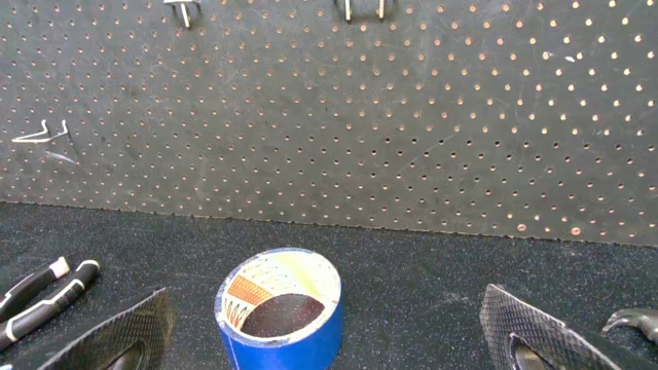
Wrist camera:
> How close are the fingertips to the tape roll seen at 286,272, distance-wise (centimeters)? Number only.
19.0
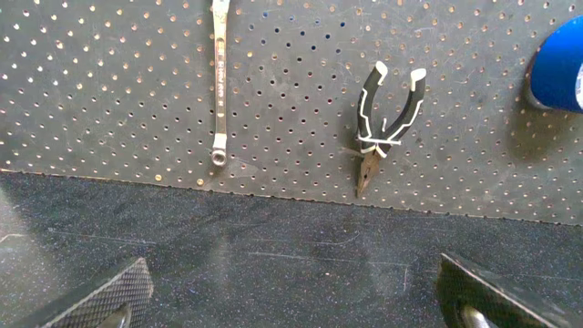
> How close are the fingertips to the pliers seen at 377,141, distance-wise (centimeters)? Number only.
24.2
